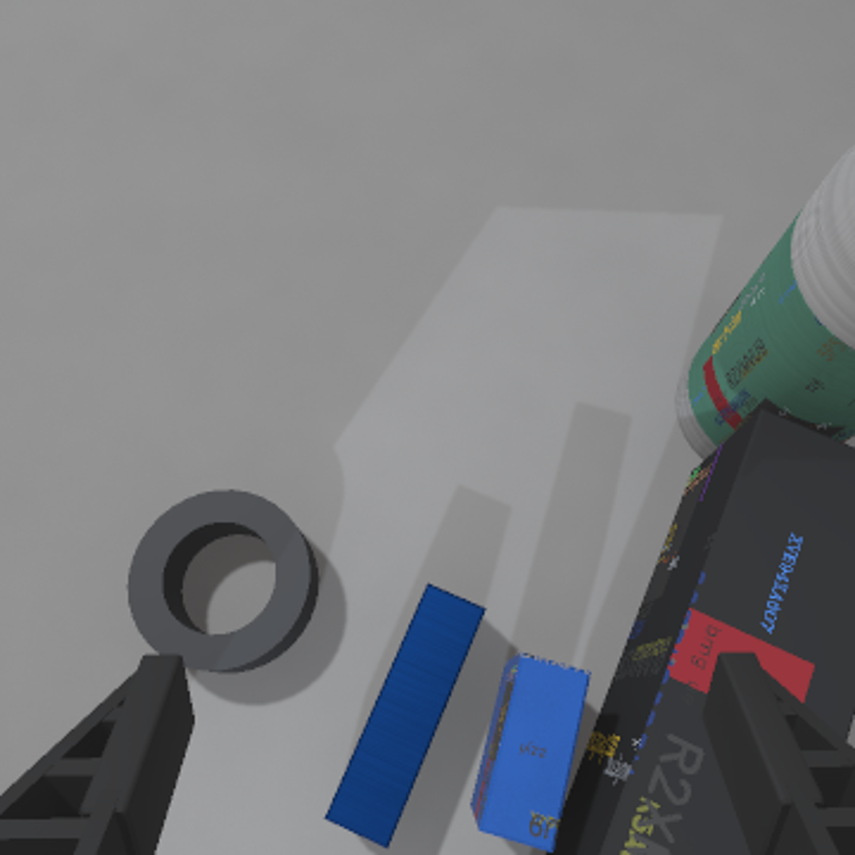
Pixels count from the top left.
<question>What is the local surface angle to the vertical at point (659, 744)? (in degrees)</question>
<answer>~89 degrees.</answer>
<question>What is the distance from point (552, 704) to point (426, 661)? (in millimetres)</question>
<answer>~44 mm.</answer>
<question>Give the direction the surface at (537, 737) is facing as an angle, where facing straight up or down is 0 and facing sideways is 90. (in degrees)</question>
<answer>~0 degrees.</answer>
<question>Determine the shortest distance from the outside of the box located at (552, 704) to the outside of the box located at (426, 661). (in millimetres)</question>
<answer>~12 mm.</answer>
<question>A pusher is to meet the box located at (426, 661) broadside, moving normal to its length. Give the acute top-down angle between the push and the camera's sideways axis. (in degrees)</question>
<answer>~26 degrees.</answer>
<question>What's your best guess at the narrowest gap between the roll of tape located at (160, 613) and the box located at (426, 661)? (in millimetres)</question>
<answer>~30 mm.</answer>
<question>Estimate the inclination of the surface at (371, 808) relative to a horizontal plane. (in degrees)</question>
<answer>~0 degrees.</answer>
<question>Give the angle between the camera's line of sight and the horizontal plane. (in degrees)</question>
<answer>~71 degrees.</answer>
